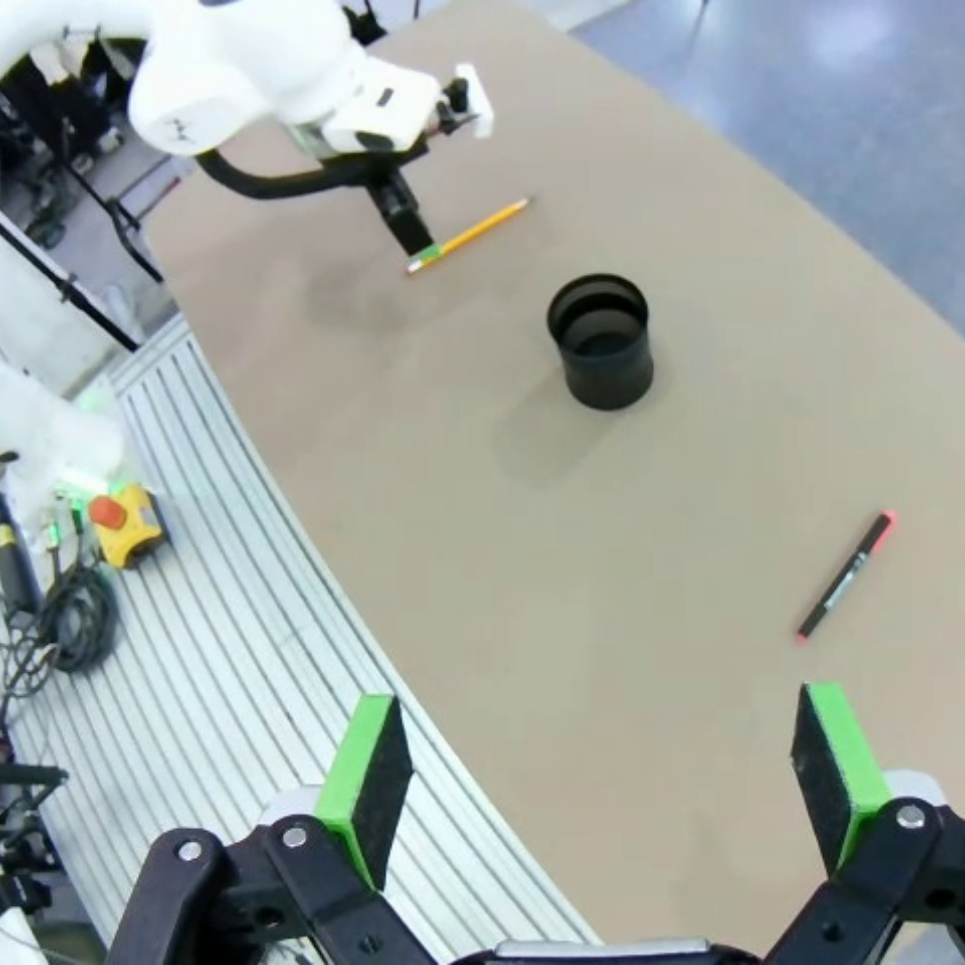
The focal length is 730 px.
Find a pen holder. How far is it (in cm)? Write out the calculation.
Pixel: (596, 310)
Opposite edges: (594, 274), (605, 408)
Size in the image = √((605 − 594)² + (408 − 274)²) = 134 px
Real size ≈ 11.8 cm
Distance from the camera = focal length × real size ÷ size in the image = 730 × 11.8 ÷ 134 = 64.3 cm
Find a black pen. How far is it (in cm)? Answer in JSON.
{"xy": [885, 521], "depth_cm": 58.3}
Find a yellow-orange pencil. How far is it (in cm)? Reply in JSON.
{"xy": [483, 226], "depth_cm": 73.2}
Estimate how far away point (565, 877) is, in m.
0.537
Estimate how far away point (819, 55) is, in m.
1.991
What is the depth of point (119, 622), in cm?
80.2
